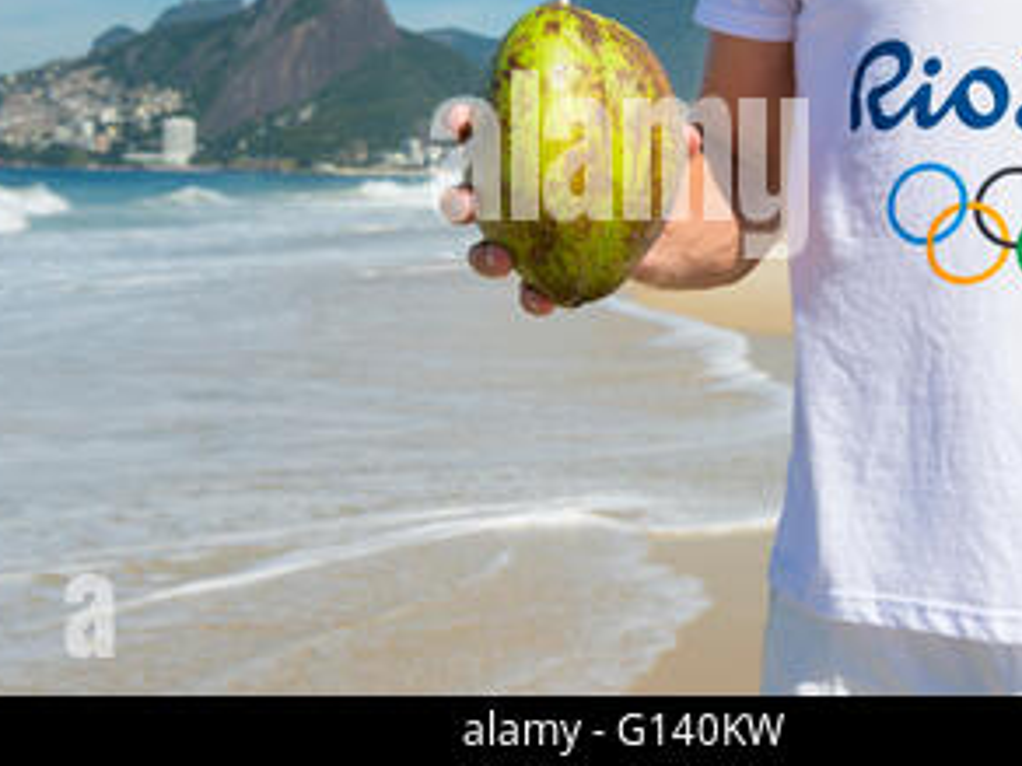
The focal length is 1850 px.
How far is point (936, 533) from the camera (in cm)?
124.1
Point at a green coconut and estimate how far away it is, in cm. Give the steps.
Location: (579, 152)
Opposite edges: (579, 8), (582, 302)
Span in the image = √((582 − 579)² + (302 − 8)²) = 294 px
Real span ≈ 21.0 cm
Distance = focal length × real span ÷ span in the image = 1850 × 21.0 ÷ 294 = 132.1 cm
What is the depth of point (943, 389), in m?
1.244
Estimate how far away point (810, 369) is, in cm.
129.9
